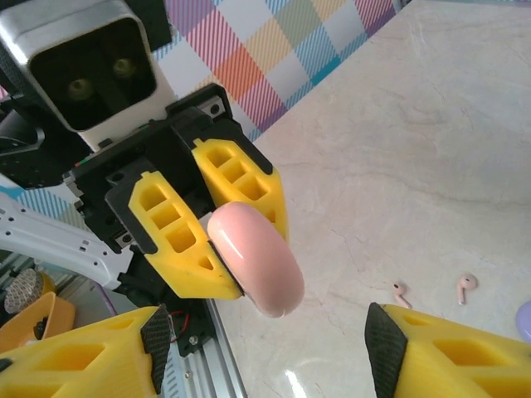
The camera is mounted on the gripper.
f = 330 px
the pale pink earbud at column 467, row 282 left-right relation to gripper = right
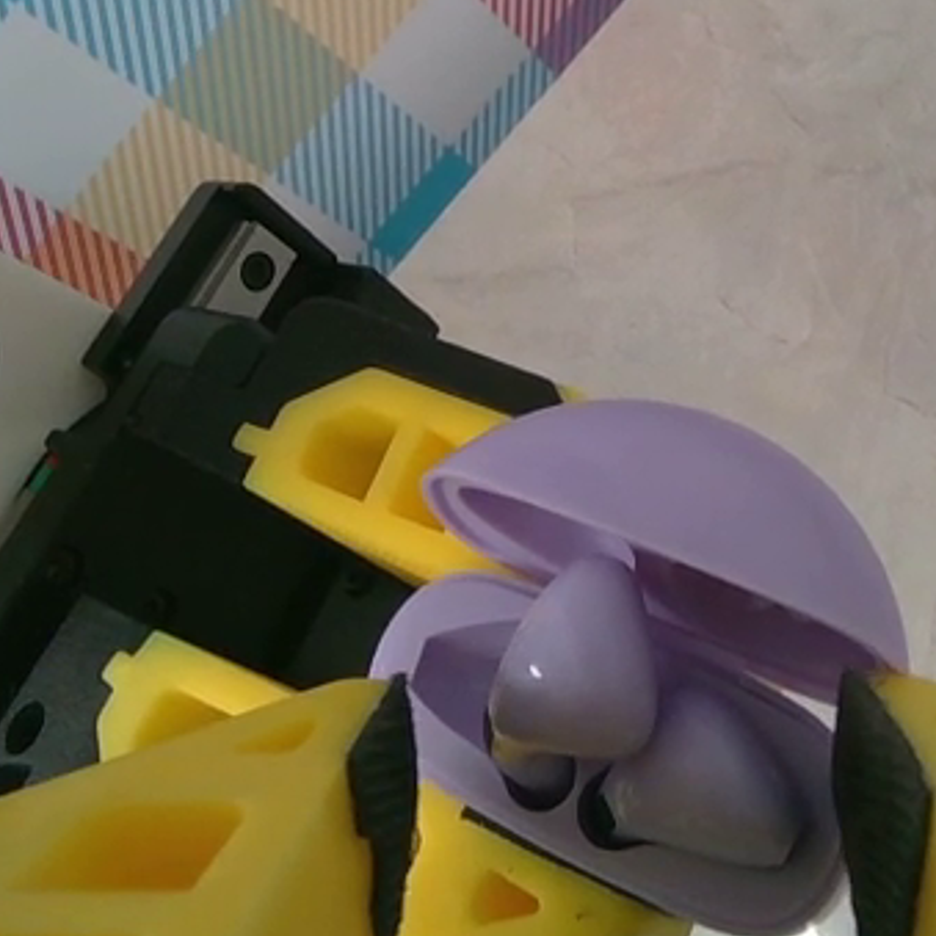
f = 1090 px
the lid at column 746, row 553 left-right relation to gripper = right
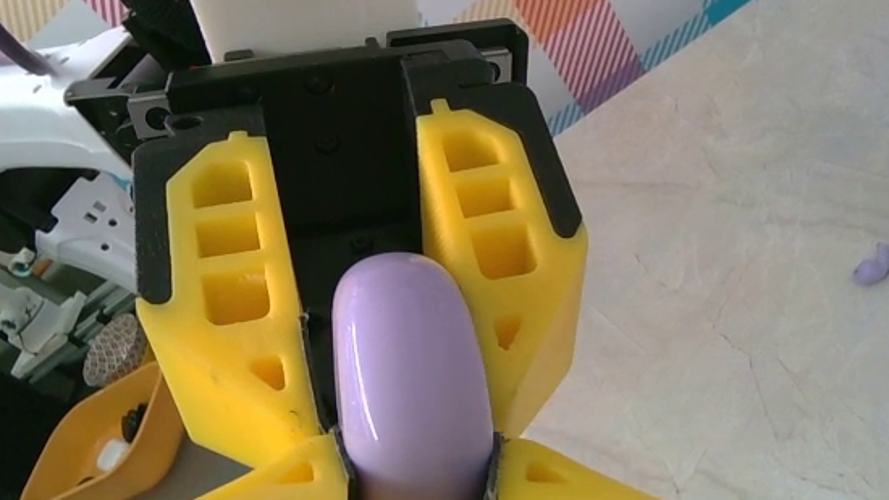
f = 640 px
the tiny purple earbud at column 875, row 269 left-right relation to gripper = right
